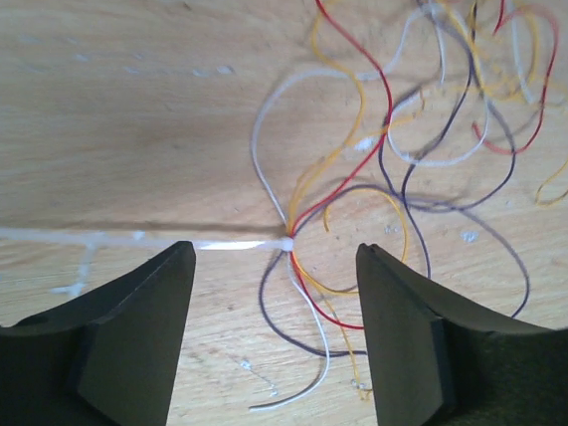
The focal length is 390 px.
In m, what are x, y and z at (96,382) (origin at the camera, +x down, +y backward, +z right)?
(0.031, -0.069, -0.034)

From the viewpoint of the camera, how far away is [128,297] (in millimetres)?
89

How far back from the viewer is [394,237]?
0.926 feet

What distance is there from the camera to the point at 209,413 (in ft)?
0.80

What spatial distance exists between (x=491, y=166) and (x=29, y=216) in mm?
320

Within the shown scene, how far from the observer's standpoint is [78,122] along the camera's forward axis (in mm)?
208

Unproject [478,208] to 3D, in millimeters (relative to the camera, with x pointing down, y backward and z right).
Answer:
(-4, -307, 152)

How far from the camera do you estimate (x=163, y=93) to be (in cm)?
22.3

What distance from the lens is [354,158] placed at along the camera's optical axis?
267 mm

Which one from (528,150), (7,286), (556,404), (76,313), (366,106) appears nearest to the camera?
(556,404)

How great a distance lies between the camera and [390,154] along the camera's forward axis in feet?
0.91

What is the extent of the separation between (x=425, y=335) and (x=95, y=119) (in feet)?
0.66

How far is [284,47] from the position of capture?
0.25 m

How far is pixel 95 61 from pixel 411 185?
0.719 ft

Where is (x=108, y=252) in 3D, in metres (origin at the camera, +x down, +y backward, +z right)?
(0.022, -0.218, -0.100)

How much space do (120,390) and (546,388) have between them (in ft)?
0.25

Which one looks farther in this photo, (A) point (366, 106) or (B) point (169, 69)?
(A) point (366, 106)

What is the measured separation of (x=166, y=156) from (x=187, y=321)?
0.10m

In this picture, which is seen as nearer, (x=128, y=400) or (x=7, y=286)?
(x=128, y=400)

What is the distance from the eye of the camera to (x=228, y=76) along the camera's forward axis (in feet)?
0.77

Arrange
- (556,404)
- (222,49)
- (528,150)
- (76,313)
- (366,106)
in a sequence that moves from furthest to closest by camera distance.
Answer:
(528,150) > (366,106) > (222,49) > (76,313) > (556,404)

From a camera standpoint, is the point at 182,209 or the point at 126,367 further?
the point at 182,209

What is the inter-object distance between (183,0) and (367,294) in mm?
197
